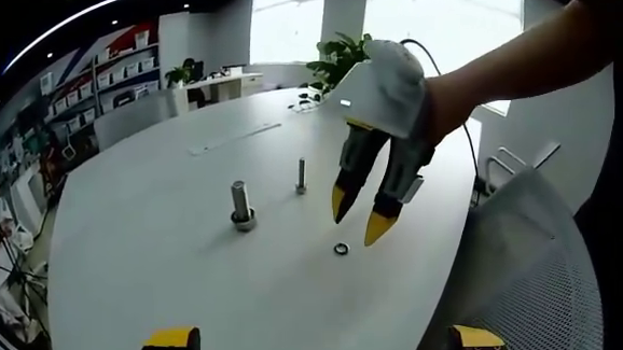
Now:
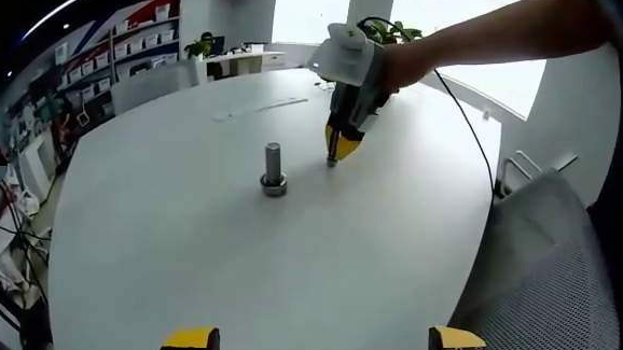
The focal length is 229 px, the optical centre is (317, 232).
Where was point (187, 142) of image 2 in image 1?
[165, 179]
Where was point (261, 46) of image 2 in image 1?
[240, 69]
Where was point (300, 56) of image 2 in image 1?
[276, 76]
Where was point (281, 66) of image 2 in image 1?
[260, 88]
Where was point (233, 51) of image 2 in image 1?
[212, 75]
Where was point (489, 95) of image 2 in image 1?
hidden
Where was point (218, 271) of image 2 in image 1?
[196, 306]
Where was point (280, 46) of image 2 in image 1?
[258, 67]
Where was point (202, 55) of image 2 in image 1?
[182, 82]
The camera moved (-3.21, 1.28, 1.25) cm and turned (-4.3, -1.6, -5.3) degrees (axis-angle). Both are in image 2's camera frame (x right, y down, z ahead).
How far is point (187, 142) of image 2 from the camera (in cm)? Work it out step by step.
Match in image 1: (165, 179)
Lens distortion: too large to triangulate
Depth by eye: about 38.1 cm
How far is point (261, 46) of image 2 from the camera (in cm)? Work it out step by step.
Match in image 1: (240, 69)
Lens distortion: too large to triangulate
Depth by eye: about 307.1 cm
